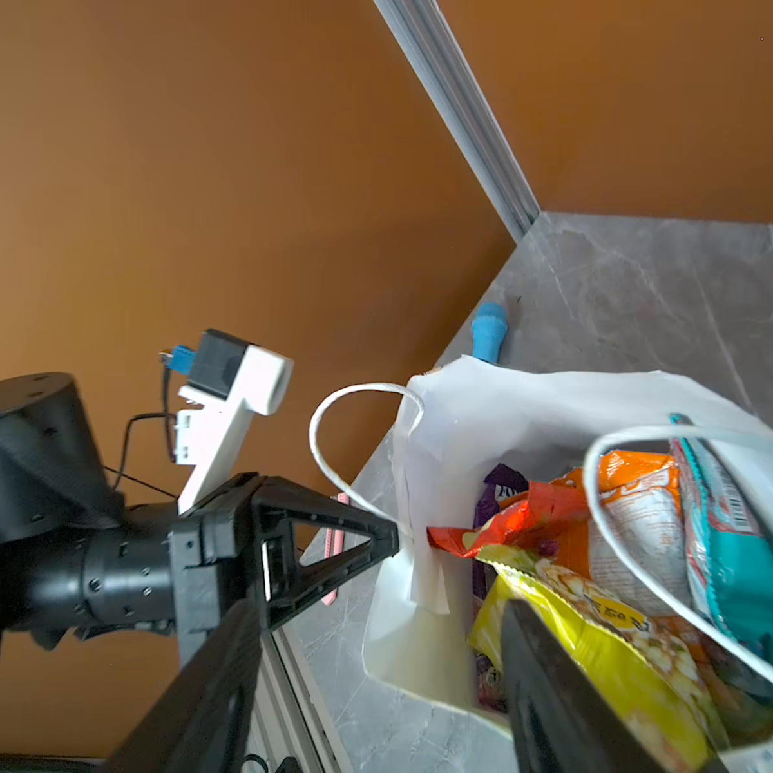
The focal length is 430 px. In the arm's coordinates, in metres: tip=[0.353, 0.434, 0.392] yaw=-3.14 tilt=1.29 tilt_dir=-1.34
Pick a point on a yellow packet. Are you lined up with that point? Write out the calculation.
Yellow packet: pixel (598, 636)
Going straight down, the gripper lands at: (693, 747)
Offset right in the picture ≈ 0.008 m, ignoring height (the point only appears left of the landing spot because of the viewpoint)
Offset up in the picture ≈ 0.025 m
Picture right, in the arm's axes = (cos(yaw), sin(yaw)) = (cos(-3.14), sin(-3.14)) = (-1.000, -0.002)
Picture up, in the arm's axes = (-sin(yaw), cos(yaw)) = (0.002, -1.000)
Move = offset right * picture right + offset up * picture up = 0.008 * (-1.000, -0.002) + 0.025 * (0.002, -1.000) = (-0.008, -0.025) m
New position = tip + move = (0.353, 0.434) + (-0.008, -0.025) = (0.345, 0.409) m
Length of the move = sqrt((-0.008)^2 + (-0.025)^2) = 0.026 m
Lined up (within 0.02 m)? 0.026 >= 0.02, so no
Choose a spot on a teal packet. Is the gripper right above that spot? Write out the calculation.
Teal packet: pixel (738, 556)
Going straight down, the gripper lands at: (693, 747)
Offset right in the picture ≈ 0.075 m
Offset up in the picture ≈ 0.055 m
Picture right, in the arm's axes = (cos(yaw), sin(yaw)) = (cos(-3.14), sin(-3.14)) = (-1.000, -0.002)
Picture up, in the arm's axes = (-sin(yaw), cos(yaw)) = (0.002, -1.000)
Move = offset right * picture right + offset up * picture up = 0.075 * (-1.000, -0.002) + 0.055 * (0.002, -1.000) = (-0.075, -0.055) m
New position = tip + move = (0.353, 0.434) + (-0.075, -0.055) = (0.278, 0.379) m
Length of the move = sqrt((-0.075)^2 + (-0.055)^2) = 0.093 m
Lined up (within 0.02 m)? 0.093 >= 0.02, so no
